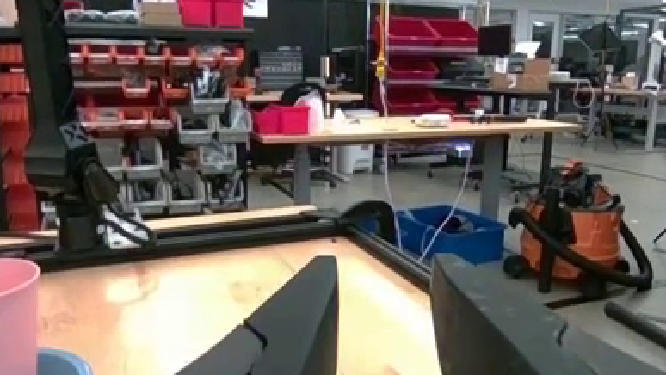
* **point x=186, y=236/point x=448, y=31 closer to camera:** point x=186, y=236
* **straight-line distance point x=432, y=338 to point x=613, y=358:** 1.6 feet
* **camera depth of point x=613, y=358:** 0.2 feet
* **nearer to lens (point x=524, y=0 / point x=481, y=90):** point x=481, y=90
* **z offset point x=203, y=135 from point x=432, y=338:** 5.3 feet
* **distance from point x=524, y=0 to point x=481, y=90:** 7.0 feet
